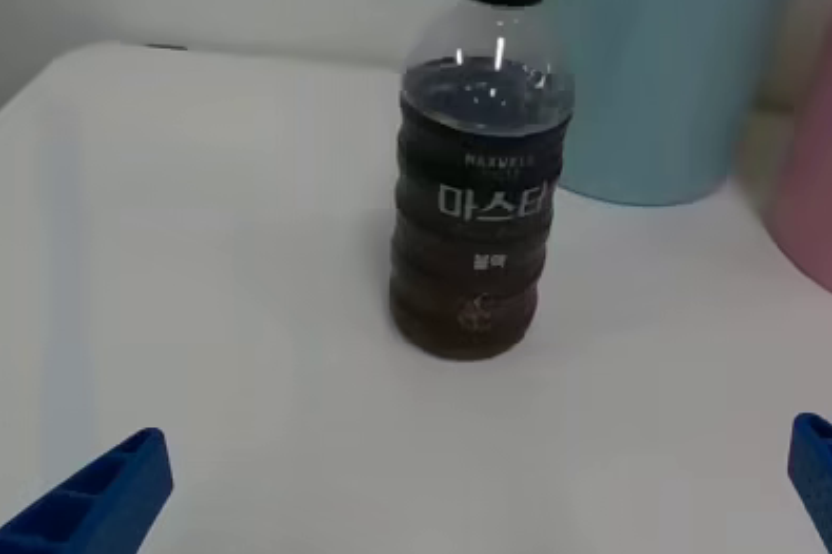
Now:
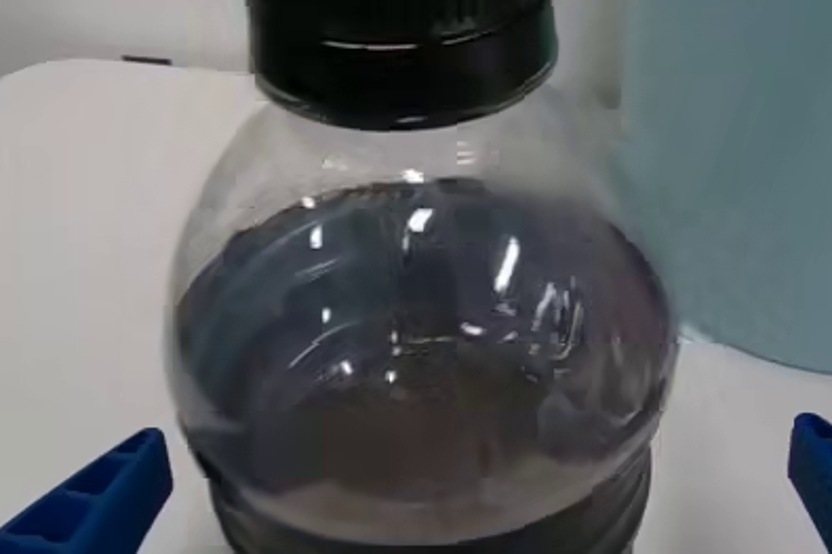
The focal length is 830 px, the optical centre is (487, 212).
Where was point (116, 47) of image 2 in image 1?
[143, 38]
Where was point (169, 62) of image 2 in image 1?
[183, 47]
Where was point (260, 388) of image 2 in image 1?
[456, 92]
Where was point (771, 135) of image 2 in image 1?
[596, 69]
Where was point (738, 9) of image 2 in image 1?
[579, 6]
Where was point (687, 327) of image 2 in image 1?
[553, 189]
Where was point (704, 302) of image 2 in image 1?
[562, 171]
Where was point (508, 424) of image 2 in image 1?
[533, 100]
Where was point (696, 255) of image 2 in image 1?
hidden
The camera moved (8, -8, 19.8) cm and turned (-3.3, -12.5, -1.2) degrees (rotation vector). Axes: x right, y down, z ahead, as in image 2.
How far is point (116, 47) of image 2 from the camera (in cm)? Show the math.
Match in image 1: (143, 38)
Lens distortion: small
With the camera's turn undone = (143, 38) rotated by (3.3, 12.5, 1.2) degrees = (341, -5)
Disparity in x = 341 - 116 = 225 px
Pixels from centre = 341 - 487 = -146 px
Depth = (focal length * move right - pixels from centre * move ahead) / disparity = (830 * 8 - (-146) * 19.8) / 225 = (6640 - (-2890.8)) / 225 = 9530.8 / 225 = 42.4 cm
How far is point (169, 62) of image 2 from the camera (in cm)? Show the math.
Match in image 1: (183, 47)
Lens distortion: small
With the camera's turn undone = (183, 47) rotated by (3.3, 12.5, 1.2) degrees = (377, 2)
Disparity in x = 377 - 169 = 208 px
Pixels from centre = 377 - 487 = -110 px
Depth = (focal length * move right - pixels from centre * move ahead) / disparity = (830 * 8 - (-110) * 19.8) / 208 = (6640 - (-2178)) / 208 = 8818 / 208 = 42.4 cm
